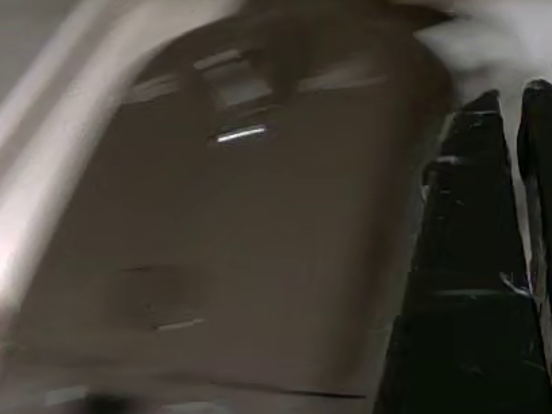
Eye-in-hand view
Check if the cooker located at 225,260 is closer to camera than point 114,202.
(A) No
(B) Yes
B
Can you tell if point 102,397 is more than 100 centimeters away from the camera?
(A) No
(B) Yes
A
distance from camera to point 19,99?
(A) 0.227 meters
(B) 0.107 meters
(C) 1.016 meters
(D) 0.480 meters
C
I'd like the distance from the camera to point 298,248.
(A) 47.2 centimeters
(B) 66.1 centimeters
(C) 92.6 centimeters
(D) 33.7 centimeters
A
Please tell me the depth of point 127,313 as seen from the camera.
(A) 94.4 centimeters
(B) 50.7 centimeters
B
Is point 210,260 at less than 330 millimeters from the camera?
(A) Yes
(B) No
B
